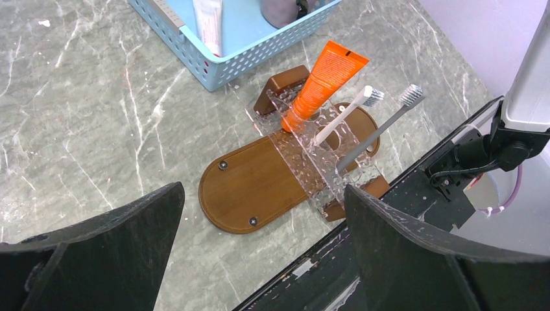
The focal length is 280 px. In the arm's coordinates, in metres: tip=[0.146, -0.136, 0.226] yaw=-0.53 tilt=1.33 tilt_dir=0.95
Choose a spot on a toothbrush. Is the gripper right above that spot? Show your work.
Toothbrush: pixel (413, 95)
Where the gripper would land: (205, 241)
Error right in the picture ≈ 0.142 m
Error up in the picture ≈ 0.109 m
Picture right, in the arm's axes = (cos(yaw), sin(yaw)) = (cos(-0.53), sin(-0.53)) = (0.863, -0.506)
Picture up, in the arm's axes = (-sin(yaw), cos(yaw)) = (0.506, 0.863)
Move = error right · picture right + error up · picture up = 0.142 · (0.863, -0.506) + 0.109 · (0.506, 0.863) = (0.178, 0.022) m
Target = tip + move = (0.146, -0.136) + (0.178, 0.022) = (0.324, -0.114) m
Length of the move = √(0.178² + 0.022²) = 0.179 m
Lined up (within 0.02 m)? 0.179 ≥ 0.02, so no
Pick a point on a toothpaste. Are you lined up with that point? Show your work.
Toothpaste: pixel (213, 35)
Where the gripper would land: (205, 241)
Error right in the picture ≈ -0.027 m, after correcting for the viewing angle (in raw pixels, the point is right of the landing spot)
Error up in the picture ≈ 0.287 m
Picture right, in the arm's axes = (cos(yaw), sin(yaw)) = (cos(-0.53), sin(-0.53)) = (0.863, -0.506)
Picture up, in the arm's axes = (-sin(yaw), cos(yaw)) = (0.506, 0.863)
Move = error right · picture right + error up · picture up = -0.027 · (0.863, -0.506) + 0.287 · (0.506, 0.863) = (0.122, 0.261) m
Target = tip + move = (0.146, -0.136) + (0.122, 0.261) = (0.268, 0.125) m
Length of the move = √(0.122² + 0.261²) = 0.288 m
Lined up (within 0.02 m)? 0.288 ≥ 0.02, so no
